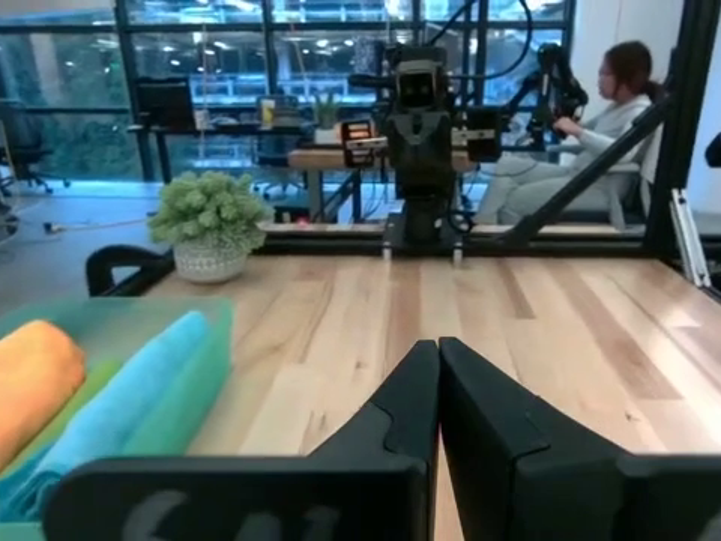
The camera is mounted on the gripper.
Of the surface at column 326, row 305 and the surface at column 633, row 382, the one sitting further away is the surface at column 326, row 305.
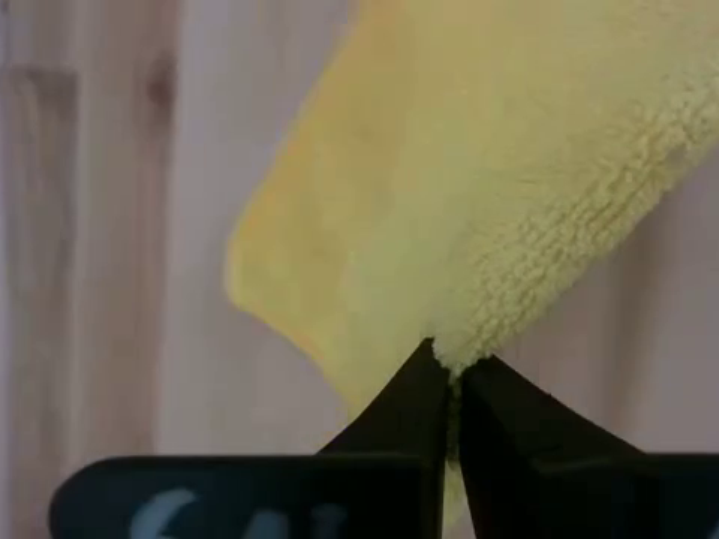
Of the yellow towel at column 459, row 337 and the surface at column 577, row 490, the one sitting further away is the yellow towel at column 459, row 337.
